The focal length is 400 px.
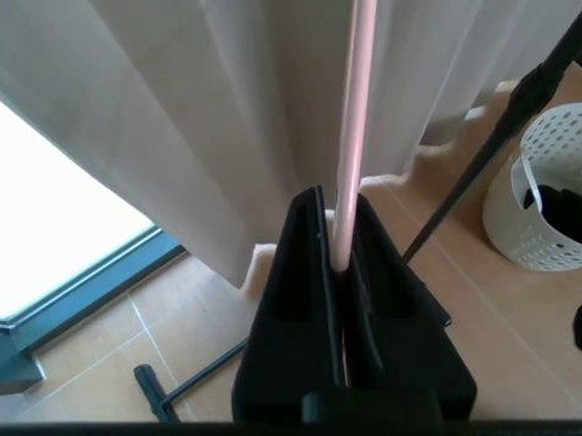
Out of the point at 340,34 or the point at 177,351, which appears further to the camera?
the point at 177,351

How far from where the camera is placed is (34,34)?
1.020 feet

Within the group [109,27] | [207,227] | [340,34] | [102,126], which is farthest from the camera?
[207,227]

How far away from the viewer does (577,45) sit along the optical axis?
1.077ft

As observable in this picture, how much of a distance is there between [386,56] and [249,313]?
760mm

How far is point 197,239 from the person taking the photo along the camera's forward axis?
734mm

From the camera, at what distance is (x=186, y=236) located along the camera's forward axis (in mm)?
689

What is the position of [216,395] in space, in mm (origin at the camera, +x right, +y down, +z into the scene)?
(-201, 478, 1066)

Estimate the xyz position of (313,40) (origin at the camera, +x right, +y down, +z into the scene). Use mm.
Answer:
(31, -246, 546)

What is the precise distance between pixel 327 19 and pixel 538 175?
0.986 meters

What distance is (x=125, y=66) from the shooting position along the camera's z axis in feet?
1.326

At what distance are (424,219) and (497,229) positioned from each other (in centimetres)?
20.5

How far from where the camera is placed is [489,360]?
1046 millimetres

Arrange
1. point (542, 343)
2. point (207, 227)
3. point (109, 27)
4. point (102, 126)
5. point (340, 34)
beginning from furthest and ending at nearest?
point (542, 343), point (207, 227), point (340, 34), point (102, 126), point (109, 27)

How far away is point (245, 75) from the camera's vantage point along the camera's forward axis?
492mm

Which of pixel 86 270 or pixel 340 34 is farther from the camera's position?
pixel 86 270

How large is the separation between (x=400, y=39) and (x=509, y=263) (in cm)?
76.4

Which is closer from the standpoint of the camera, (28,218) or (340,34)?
(340,34)

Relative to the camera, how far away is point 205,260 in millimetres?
814

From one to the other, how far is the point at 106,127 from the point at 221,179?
0.299 metres

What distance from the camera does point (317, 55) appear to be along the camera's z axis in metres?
0.574

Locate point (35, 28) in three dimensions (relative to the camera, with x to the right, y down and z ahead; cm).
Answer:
(-19.8, -14.8, 31.0)

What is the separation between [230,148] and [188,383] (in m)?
0.728
